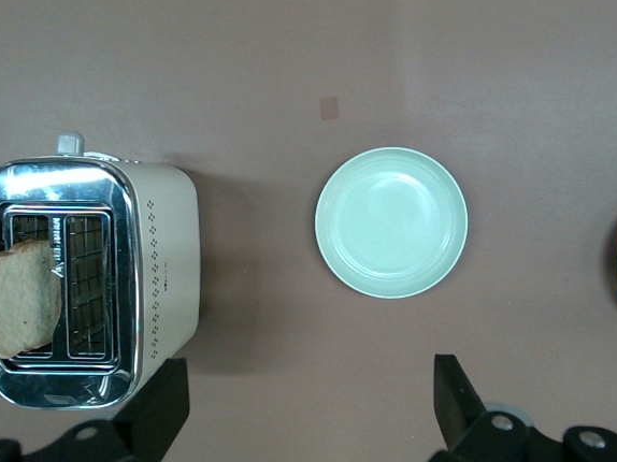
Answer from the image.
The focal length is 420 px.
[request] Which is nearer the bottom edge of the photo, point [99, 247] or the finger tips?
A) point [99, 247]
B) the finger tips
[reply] B
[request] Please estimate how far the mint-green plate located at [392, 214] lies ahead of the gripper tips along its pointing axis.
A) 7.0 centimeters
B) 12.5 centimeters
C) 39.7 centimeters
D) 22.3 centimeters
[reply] C
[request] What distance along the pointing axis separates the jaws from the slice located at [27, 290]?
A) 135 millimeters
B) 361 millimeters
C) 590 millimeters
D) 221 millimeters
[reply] D
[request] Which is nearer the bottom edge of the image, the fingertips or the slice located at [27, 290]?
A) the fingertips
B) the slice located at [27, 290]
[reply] A
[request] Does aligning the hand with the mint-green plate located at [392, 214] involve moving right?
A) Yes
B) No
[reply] A
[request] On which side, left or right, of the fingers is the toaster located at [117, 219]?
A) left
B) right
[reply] A
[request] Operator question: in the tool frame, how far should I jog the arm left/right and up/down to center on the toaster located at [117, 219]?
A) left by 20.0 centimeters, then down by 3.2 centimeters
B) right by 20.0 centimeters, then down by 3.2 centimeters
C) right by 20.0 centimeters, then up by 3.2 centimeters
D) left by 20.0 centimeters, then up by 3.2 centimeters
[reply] D
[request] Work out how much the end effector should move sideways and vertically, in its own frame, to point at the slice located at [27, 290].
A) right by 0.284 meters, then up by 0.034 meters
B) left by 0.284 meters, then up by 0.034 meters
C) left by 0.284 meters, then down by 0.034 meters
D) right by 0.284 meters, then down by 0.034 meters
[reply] C
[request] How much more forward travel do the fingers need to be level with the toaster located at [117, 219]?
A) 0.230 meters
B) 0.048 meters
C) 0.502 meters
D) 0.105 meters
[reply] A
